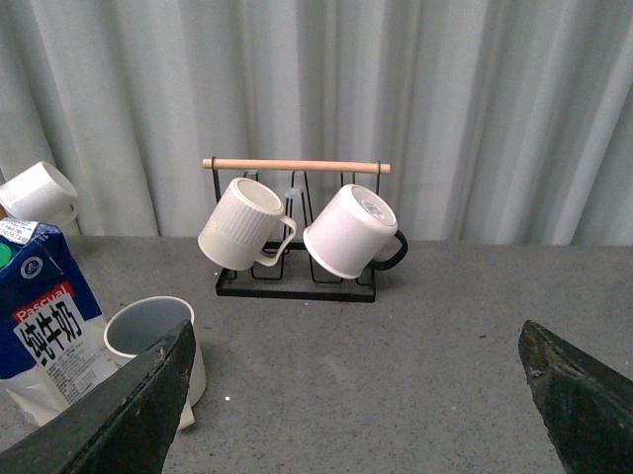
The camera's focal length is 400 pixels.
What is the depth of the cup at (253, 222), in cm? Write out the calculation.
Real size ≈ 11.6 cm
Edges: (225, 267), (272, 192)
Size in pixels = sqrt((272 - 225)^2 + (267 - 192)^2) = 89 px
Distance = focal length * real size / size in pixels = 400 * 11.6 / 89 = 52.1 cm
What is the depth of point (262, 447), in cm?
36.5
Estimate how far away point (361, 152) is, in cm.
64.0
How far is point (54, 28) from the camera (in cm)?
52.0
